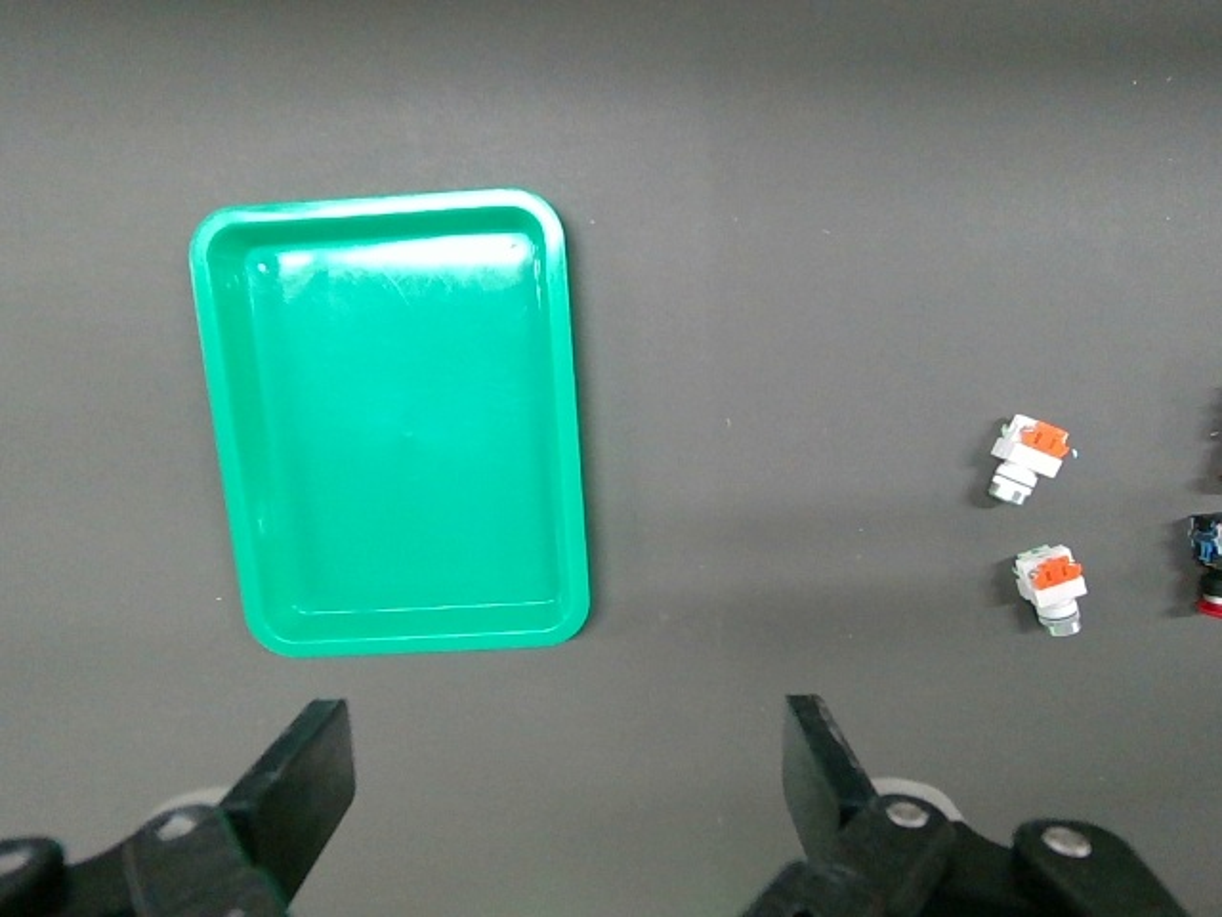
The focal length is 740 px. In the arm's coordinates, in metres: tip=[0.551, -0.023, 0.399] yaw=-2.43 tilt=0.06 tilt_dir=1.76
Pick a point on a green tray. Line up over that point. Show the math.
Green tray: pixel (388, 335)
Where the gripper would land: (621, 471)
Error right in the picture ≈ -0.172 m
Error up in the picture ≈ 0.106 m
Picture right, in the arm's axes = (cos(yaw), sin(yaw)) = (cos(-2.43), sin(-2.43)) = (-0.757, -0.653)
Picture up, in the arm's axes = (-sin(yaw), cos(yaw)) = (0.653, -0.757)
Move = error right · picture right + error up · picture up = -0.172 · (-0.757, -0.653) + 0.106 · (0.653, -0.757) = (0.199, 0.032) m
Target = tip + move = (0.551, -0.023) + (0.199, 0.032) = (0.750, 0.009) m
Length of the move = √(0.199² + 0.032²) = 0.202 m
Lined up already (within 0.02 m)? 0.202 ≥ 0.02, so no
